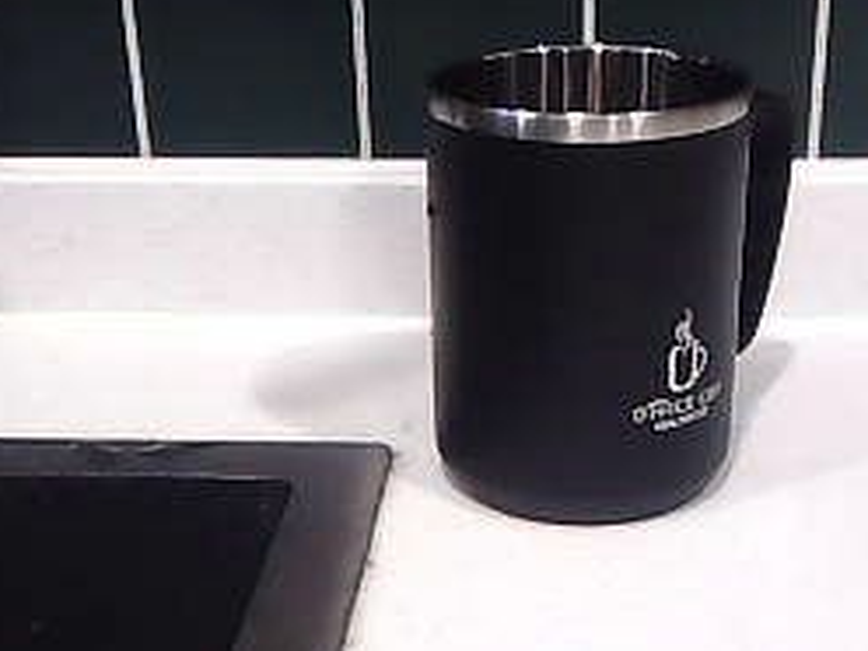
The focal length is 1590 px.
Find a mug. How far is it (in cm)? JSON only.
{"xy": [607, 180], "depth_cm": 37.5}
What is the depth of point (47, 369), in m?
0.526
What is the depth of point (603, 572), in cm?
40.0
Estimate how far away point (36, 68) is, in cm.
54.3
